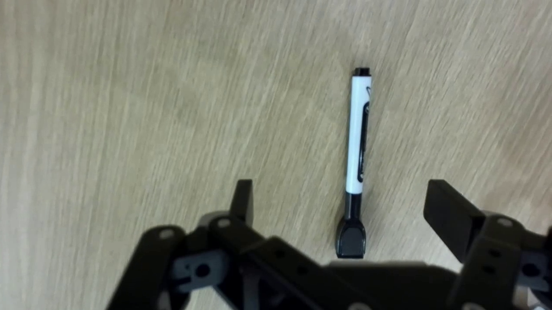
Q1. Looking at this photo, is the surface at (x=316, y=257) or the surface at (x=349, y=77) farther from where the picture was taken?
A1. surface at (x=316, y=257)

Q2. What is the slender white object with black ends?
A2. It appears to be a marker pen.

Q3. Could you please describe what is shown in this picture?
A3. The picture shows a white and black marker pen lying on a light wood-grain surface, with the black jaws of a gripper visible at the lower edge.

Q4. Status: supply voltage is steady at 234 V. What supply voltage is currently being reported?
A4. The reported supply voltage is 234 V.

